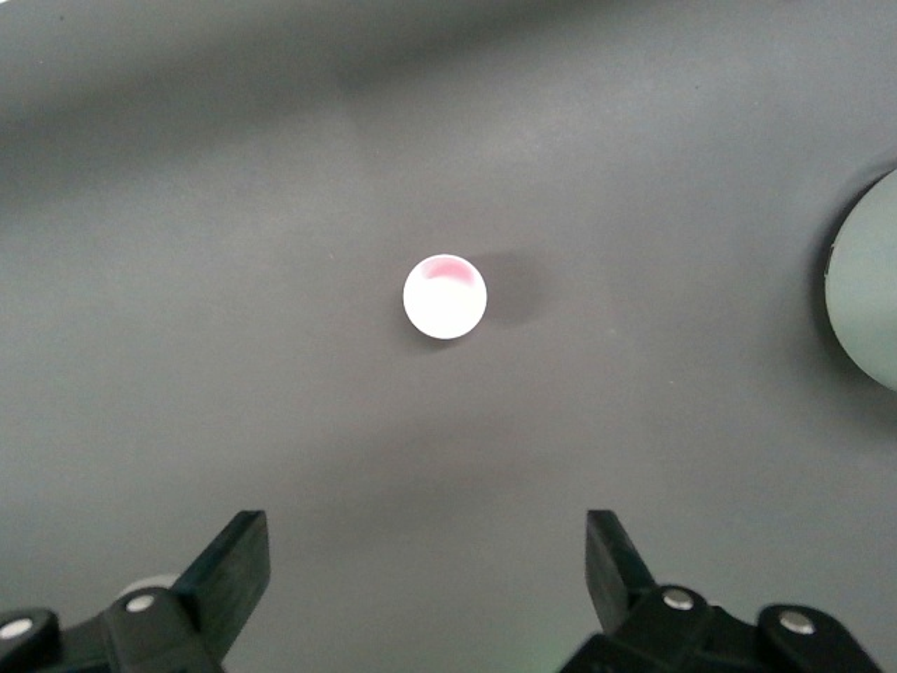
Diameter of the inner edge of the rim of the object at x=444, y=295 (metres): 0.073 metres
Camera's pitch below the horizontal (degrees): 79 deg
